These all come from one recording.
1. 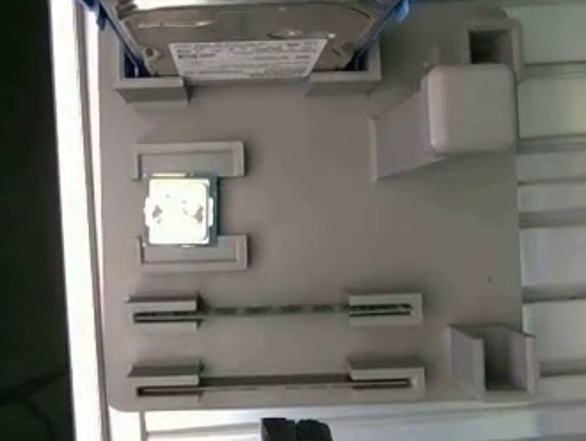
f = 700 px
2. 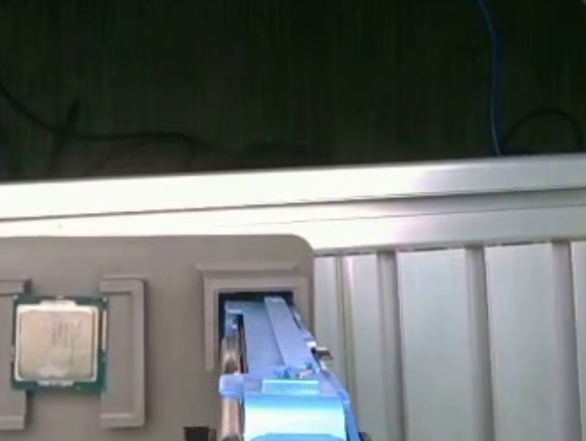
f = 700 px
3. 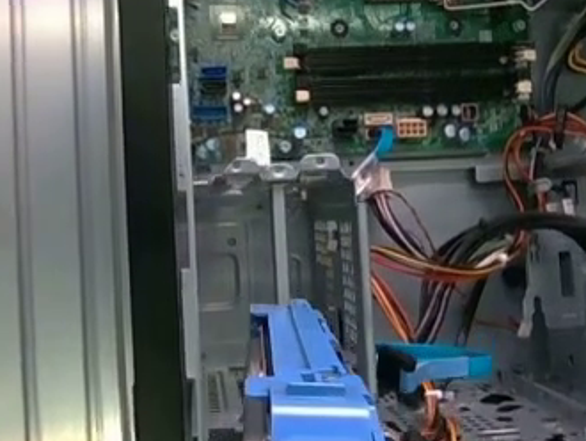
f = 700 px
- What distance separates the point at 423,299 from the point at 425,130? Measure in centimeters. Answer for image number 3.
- about 10.7 cm
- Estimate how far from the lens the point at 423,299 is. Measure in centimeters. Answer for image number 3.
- about 41.3 cm
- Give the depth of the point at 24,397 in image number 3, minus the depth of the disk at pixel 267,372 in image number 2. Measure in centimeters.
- 28.8 cm
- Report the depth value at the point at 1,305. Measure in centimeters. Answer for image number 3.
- about 43.6 cm
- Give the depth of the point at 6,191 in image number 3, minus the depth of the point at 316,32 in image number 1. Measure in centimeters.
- 17.4 cm
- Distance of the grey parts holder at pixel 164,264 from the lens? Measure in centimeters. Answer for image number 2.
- about 29.3 cm
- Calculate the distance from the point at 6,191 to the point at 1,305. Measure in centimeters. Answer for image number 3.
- about 7.3 cm
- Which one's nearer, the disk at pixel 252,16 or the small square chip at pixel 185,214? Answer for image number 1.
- the disk
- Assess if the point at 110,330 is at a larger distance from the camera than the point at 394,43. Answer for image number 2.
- no
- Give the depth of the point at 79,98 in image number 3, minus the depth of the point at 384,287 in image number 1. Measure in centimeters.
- 6.8 cm
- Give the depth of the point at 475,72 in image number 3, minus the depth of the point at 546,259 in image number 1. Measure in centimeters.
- 6.8 cm
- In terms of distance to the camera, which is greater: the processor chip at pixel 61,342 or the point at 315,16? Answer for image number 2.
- the point at 315,16
